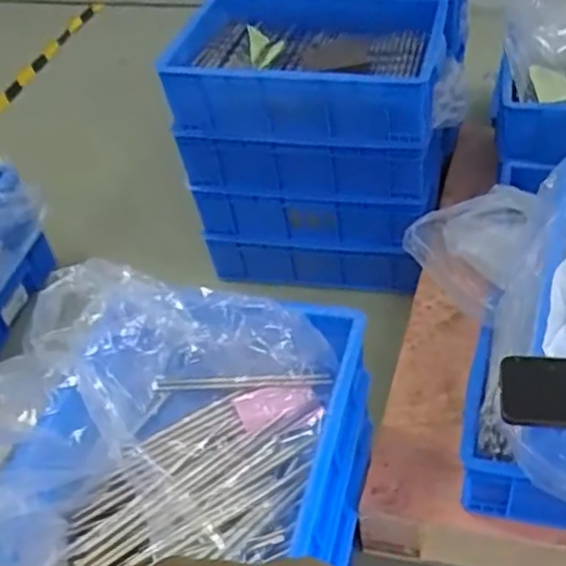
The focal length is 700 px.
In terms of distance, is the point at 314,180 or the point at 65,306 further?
the point at 314,180

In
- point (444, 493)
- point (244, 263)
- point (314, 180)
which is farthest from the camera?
point (244, 263)

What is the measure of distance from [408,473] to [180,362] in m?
0.315

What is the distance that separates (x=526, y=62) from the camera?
3.768 ft

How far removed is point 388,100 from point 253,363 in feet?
1.442

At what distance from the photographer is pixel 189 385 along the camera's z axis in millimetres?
822

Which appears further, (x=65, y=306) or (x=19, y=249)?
(x=19, y=249)

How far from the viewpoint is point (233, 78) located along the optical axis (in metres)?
1.073

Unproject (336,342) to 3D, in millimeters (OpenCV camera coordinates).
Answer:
(64, 71, 822)

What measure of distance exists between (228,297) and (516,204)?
41.1 cm

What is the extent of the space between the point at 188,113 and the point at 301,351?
484mm

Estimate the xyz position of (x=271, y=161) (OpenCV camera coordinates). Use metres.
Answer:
(-0.012, -0.190, 1.150)

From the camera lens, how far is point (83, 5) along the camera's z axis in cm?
244.0

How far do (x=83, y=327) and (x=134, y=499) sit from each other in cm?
21.1

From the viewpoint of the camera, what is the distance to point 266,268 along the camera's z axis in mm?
1309

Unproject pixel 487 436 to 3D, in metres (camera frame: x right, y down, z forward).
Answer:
(0.236, 0.178, 0.776)

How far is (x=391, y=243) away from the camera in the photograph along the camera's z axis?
120.3 cm

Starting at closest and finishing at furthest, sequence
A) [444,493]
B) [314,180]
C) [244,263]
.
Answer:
1. [444,493]
2. [314,180]
3. [244,263]

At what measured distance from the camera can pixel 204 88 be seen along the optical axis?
1.089m

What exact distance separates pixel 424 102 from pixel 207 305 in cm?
44.9

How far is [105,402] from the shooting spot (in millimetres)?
773

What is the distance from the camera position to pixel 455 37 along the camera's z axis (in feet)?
4.044

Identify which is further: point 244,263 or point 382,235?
point 244,263
